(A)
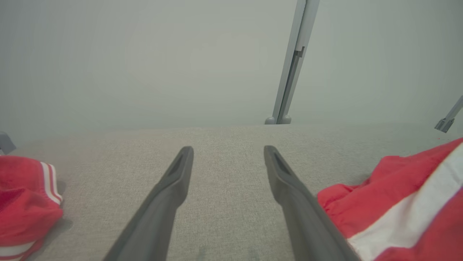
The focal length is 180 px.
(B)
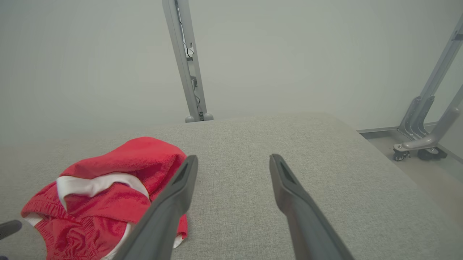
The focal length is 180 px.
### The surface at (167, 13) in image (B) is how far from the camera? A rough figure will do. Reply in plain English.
That's 529 mm.

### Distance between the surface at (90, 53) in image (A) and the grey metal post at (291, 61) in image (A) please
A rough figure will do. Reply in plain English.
Just about 622 mm.

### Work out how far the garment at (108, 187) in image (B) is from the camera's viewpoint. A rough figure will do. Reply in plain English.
Approximately 187 mm.

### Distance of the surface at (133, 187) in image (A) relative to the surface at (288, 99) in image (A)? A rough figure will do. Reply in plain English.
Roughly 631 mm in a straight line.

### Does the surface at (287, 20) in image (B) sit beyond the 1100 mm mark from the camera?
No

